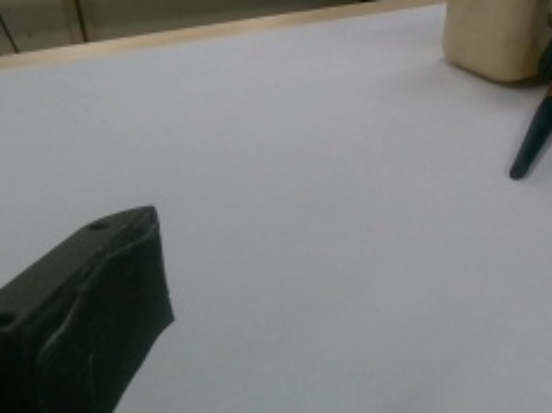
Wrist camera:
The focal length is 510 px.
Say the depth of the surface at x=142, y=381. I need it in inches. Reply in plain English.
The z-distance from the camera to the surface at x=142, y=381 is 7.2 in.
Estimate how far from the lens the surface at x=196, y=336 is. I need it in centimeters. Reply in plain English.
From the lens, the surface at x=196, y=336 is about 19.6 cm away.
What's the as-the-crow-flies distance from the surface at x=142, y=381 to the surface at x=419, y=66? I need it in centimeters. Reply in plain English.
The surface at x=142, y=381 and the surface at x=419, y=66 sit about 32.7 cm from each other.
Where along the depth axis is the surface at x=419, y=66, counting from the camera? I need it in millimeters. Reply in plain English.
The depth of the surface at x=419, y=66 is 406 mm.
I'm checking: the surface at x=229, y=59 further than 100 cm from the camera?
no
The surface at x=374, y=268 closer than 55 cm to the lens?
yes
